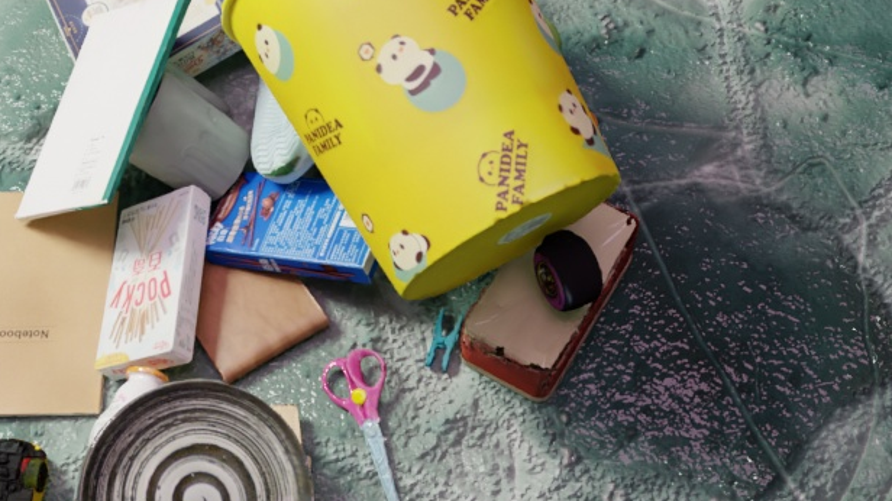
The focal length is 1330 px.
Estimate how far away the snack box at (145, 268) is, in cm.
111.0
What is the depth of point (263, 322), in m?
1.108
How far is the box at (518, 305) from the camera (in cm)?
107.3
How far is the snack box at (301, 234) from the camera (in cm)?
111.3
